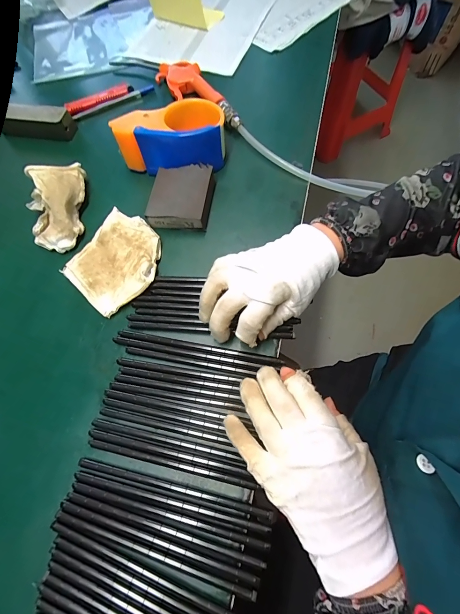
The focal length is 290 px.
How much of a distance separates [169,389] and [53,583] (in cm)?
17.0

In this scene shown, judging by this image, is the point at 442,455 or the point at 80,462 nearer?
the point at 442,455

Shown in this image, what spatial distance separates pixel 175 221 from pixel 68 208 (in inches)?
5.34

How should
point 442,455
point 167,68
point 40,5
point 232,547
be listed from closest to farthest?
point 442,455, point 232,547, point 167,68, point 40,5

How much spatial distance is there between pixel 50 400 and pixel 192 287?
184mm

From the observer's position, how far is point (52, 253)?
358 mm

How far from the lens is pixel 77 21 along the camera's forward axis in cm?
58.7

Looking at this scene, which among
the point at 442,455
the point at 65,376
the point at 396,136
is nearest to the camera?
the point at 442,455

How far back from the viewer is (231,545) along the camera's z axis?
0.232 meters

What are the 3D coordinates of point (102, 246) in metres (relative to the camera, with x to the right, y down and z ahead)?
(-0.152, -0.072, 0.349)

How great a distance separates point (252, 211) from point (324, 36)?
1.214ft

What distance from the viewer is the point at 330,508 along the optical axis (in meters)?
0.203

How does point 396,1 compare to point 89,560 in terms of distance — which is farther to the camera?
point 396,1

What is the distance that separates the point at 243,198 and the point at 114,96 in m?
0.296

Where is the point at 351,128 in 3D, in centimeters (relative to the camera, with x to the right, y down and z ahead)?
(54.7, -80.4, 131.4)

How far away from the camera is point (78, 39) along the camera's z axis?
0.581m

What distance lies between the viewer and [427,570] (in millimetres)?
166

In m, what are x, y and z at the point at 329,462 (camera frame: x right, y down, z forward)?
(0.070, 0.110, 0.206)

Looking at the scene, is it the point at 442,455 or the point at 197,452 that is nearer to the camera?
the point at 442,455

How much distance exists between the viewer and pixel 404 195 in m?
0.277

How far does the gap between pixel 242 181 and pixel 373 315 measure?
877 mm

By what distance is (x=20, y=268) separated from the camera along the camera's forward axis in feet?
1.170

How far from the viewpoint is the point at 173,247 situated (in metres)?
0.351
